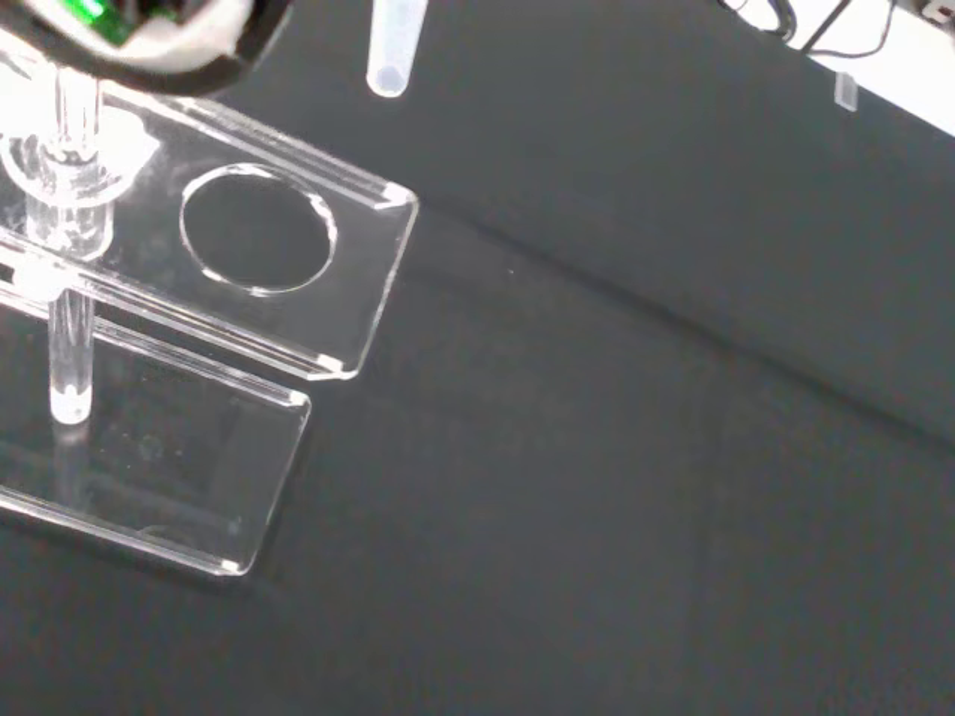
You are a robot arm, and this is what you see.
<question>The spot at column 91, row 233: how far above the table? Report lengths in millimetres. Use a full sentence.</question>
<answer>Relative to the table, the height of the spot at column 91, row 233 is 185 mm.</answer>
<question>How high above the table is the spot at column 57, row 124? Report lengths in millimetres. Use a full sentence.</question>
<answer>Relative to the table, the height of the spot at column 57, row 124 is 205 mm.</answer>
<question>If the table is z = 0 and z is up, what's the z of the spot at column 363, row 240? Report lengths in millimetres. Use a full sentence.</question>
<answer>Relative to the table, the height of the spot at column 363, row 240 is 190 mm.</answer>
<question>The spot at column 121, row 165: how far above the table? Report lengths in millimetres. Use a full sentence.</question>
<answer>Relative to the table, the height of the spot at column 121, row 165 is 189 mm.</answer>
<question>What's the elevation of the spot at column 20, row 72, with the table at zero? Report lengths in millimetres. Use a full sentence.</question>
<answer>The spot at column 20, row 72 is 202 mm above the table.</answer>
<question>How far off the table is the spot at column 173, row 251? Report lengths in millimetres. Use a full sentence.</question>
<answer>The spot at column 173, row 251 is 186 mm above the table.</answer>
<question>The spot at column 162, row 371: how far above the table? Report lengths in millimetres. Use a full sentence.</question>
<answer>Measured up from the table, the spot at column 162, row 371 is at 0 mm.</answer>
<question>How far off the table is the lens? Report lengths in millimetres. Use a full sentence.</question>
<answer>The lens's height over the table is 423 mm.</answer>
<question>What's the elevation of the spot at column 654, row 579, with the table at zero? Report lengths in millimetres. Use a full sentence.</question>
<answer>Measured up from the table, the spot at column 654, row 579 is at 0 mm.</answer>
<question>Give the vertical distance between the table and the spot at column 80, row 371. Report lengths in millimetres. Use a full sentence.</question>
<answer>Measured up from the table, the spot at column 80, row 371 is at 50 mm.</answer>
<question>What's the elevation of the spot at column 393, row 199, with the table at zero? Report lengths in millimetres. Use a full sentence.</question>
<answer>The spot at column 393, row 199 is 189 mm above the table.</answer>
